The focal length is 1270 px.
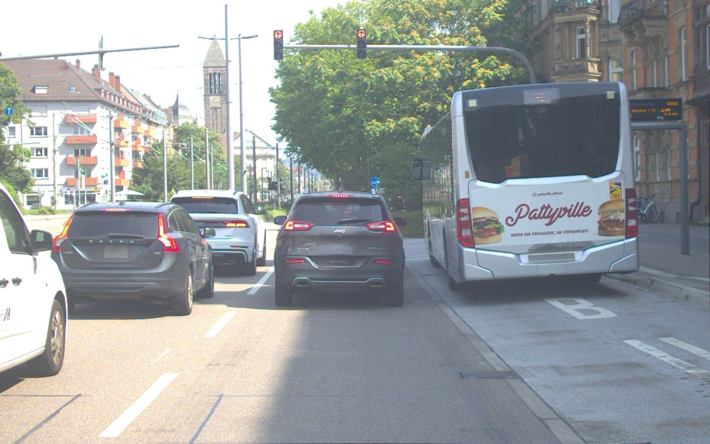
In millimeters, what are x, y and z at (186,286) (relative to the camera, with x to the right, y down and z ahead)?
(-2095, 865, 15940)

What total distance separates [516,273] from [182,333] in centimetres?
517

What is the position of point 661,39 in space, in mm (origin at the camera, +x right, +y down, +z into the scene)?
(12614, -7247, 51791)

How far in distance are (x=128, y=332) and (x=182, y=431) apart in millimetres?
6272

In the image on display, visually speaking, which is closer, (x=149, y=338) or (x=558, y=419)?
(x=558, y=419)

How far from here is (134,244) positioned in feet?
52.1

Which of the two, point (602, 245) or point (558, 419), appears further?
point (602, 245)

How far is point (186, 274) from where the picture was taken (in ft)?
52.6

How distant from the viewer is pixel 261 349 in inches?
513

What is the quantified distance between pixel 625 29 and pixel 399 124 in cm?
1818

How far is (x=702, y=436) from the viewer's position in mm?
7979

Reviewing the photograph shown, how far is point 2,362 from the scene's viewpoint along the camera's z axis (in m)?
8.96

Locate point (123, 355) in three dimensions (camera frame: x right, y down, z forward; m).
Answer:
(-2.25, 1.35, 12.43)

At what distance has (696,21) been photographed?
47.8 m

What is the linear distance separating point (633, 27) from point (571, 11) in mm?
19355

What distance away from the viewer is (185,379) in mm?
10850

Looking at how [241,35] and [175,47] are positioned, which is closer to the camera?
[175,47]

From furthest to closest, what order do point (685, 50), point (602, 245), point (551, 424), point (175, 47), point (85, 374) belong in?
point (685, 50), point (175, 47), point (602, 245), point (85, 374), point (551, 424)

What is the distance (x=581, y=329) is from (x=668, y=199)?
130 feet

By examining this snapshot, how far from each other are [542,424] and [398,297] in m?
8.93

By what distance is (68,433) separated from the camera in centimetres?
837

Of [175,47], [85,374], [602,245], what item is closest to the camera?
[85,374]

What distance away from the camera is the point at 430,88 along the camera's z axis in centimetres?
7536
